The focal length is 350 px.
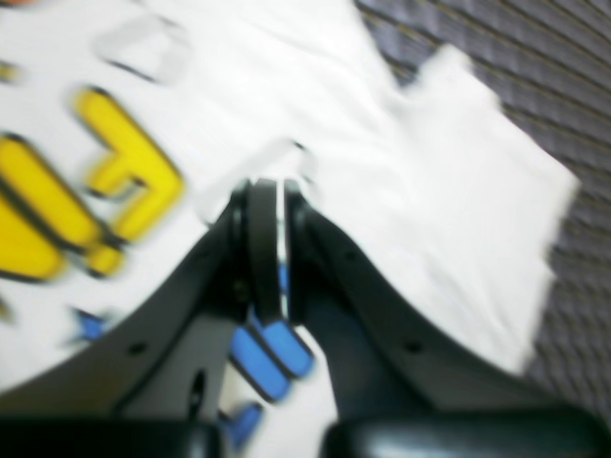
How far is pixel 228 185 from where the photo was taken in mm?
169

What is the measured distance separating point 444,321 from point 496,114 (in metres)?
0.15

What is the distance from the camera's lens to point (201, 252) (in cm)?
8.5

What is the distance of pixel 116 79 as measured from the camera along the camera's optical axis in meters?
0.15

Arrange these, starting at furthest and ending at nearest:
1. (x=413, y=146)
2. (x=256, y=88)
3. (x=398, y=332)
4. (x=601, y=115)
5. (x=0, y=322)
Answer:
(x=601, y=115)
(x=413, y=146)
(x=256, y=88)
(x=0, y=322)
(x=398, y=332)

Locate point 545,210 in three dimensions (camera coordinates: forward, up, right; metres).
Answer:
(0.284, 0.014, 0.184)

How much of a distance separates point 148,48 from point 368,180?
0.432ft

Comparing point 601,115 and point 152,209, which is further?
point 601,115

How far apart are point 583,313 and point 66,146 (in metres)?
0.39

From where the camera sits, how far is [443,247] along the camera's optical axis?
0.767 feet

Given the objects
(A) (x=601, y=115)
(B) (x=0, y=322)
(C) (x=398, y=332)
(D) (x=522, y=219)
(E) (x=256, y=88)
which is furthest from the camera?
(A) (x=601, y=115)

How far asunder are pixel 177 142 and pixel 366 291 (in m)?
0.12

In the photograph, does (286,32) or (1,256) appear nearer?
(1,256)

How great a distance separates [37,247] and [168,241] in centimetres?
5.2

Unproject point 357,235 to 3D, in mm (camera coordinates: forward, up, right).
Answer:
(203, -3, 29)

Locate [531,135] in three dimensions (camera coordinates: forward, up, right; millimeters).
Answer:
(278, 71, 170)

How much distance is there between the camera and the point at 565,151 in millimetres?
299

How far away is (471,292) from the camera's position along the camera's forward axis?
246 mm

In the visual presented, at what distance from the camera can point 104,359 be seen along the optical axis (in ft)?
0.18

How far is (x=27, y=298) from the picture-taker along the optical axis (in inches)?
5.25

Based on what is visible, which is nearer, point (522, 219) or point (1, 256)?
point (1, 256)

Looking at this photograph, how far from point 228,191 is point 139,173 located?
0.136ft

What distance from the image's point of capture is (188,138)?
0.16 m
